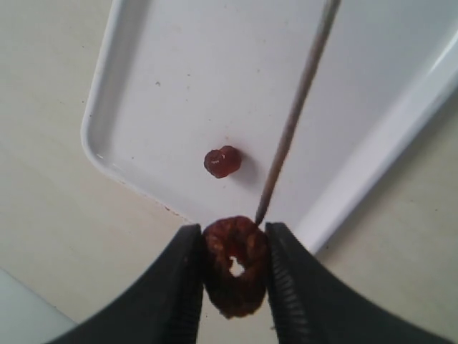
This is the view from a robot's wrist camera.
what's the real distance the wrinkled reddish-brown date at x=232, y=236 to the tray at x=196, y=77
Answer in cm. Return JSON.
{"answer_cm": 14.3}
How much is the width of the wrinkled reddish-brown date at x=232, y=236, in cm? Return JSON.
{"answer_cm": 1.9}
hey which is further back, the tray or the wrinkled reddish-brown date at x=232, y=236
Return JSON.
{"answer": "tray"}
